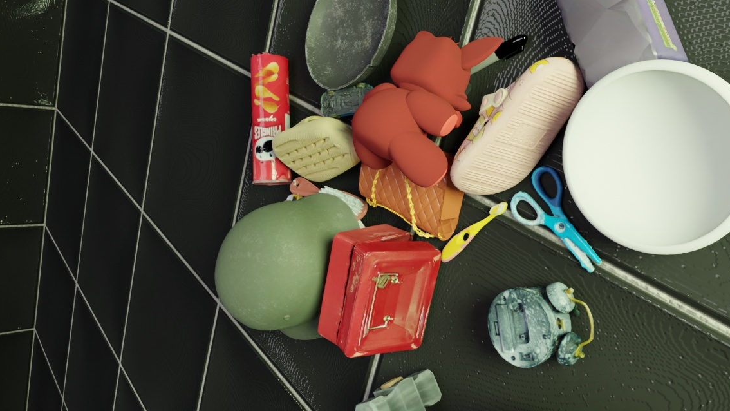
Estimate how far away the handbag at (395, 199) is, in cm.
82.4
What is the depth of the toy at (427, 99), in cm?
74.2
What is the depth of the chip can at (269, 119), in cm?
107.1
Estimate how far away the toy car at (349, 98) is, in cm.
93.4
